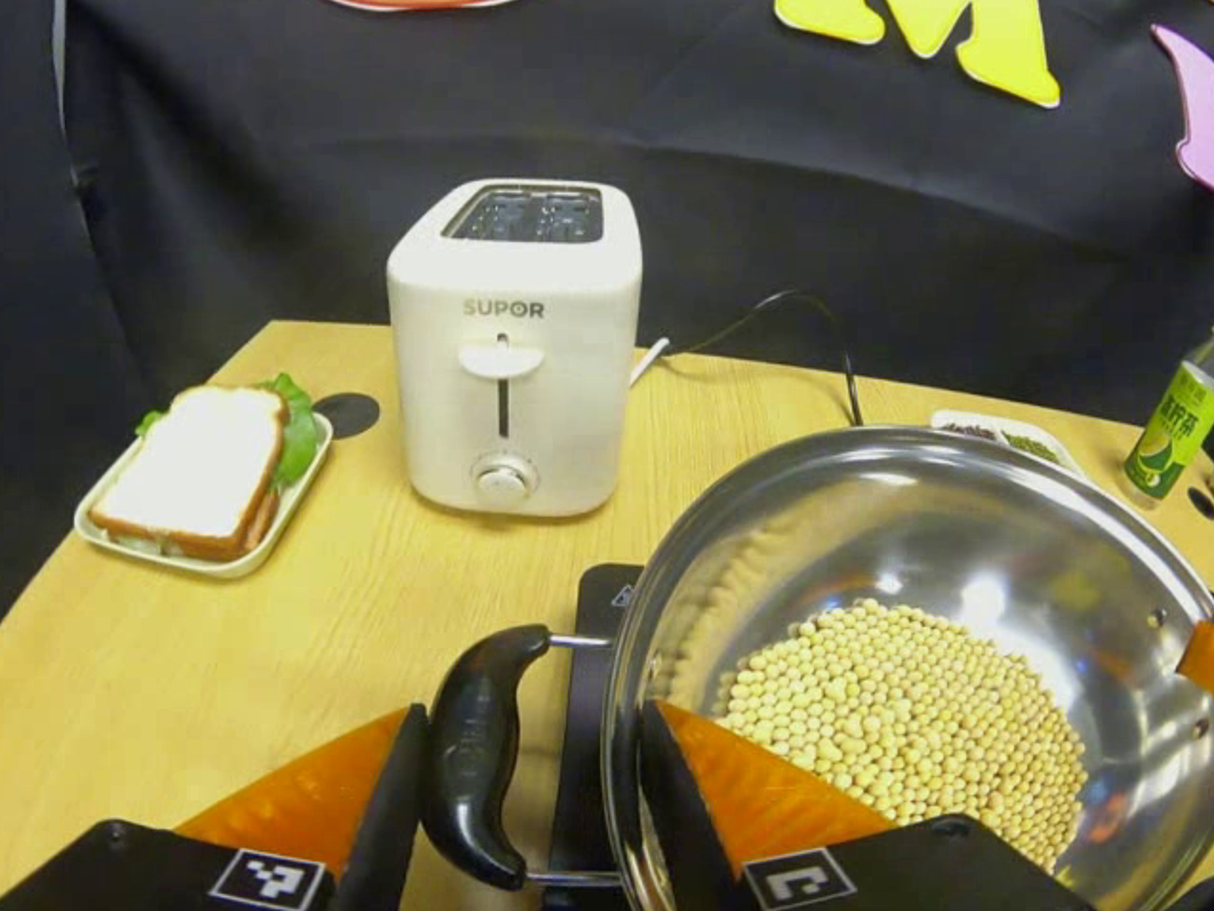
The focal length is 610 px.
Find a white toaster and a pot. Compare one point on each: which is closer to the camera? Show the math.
White toaster: at (515, 265), depth: about 23.5 cm
Pot: at (904, 513), depth: about 21.0 cm
Comparison: 21.0 < 23.5
Answer: pot
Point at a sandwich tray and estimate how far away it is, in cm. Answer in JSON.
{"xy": [124, 547], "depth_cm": 26.5}
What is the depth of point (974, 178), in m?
0.45
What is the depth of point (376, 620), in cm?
26.0
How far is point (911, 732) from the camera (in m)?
0.17
